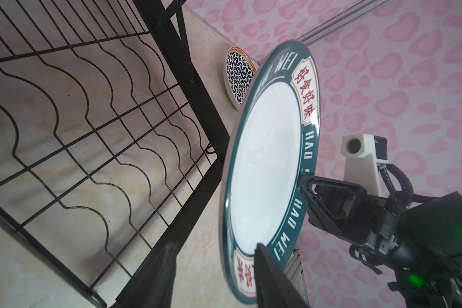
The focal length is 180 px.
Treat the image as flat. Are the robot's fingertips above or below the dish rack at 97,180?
below
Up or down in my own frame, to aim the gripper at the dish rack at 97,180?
down
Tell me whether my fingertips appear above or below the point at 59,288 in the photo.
above
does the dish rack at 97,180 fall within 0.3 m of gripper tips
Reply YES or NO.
YES
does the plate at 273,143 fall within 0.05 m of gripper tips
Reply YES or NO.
NO
